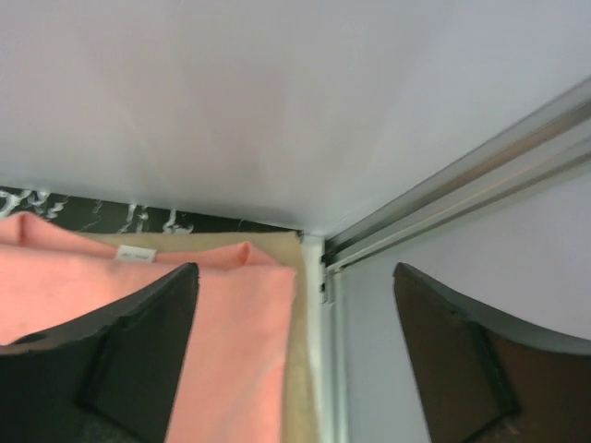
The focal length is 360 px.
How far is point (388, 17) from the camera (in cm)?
13.2
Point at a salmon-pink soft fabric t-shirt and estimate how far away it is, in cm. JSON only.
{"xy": [60, 274], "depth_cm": 22.0}
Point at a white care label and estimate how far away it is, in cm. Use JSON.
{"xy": [126, 253], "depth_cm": 24.7}
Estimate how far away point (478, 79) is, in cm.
16.1
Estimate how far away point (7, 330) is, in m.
0.209
